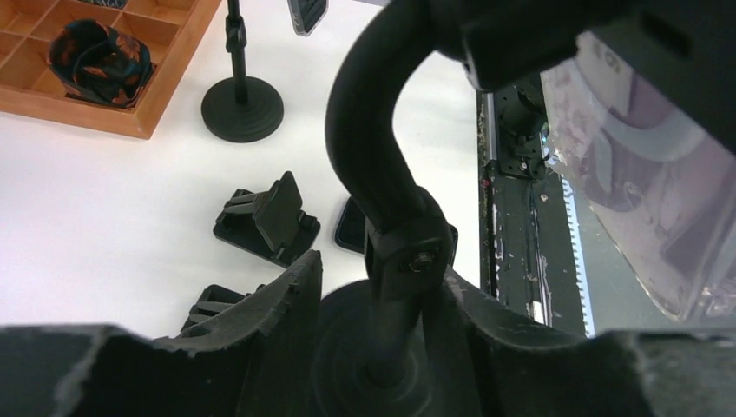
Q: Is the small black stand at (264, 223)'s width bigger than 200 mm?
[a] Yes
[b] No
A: b
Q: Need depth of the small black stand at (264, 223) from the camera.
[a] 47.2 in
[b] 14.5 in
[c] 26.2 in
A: b
